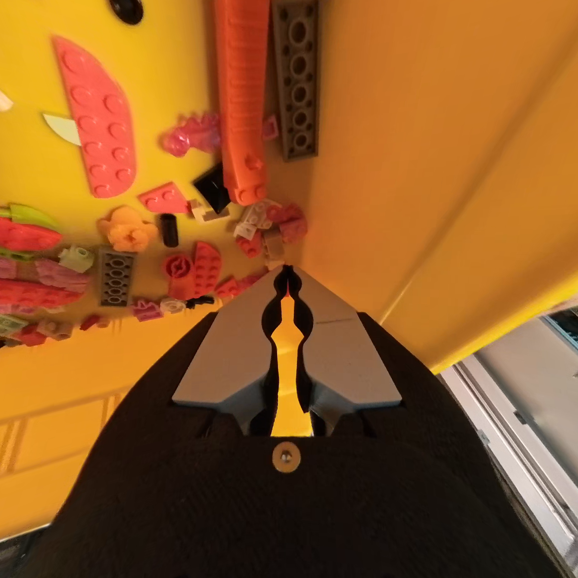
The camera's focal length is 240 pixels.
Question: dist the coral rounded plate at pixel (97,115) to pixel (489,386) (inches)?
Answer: 178.5 inches

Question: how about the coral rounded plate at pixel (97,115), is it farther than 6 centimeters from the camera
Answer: yep

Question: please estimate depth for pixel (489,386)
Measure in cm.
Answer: Looks like 333.9 centimeters.

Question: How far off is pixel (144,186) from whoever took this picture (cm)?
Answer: About 10.3 centimeters from the camera.

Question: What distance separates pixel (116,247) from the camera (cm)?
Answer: Around 11.2 centimeters.

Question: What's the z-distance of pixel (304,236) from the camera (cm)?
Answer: It's 14.7 centimeters away.

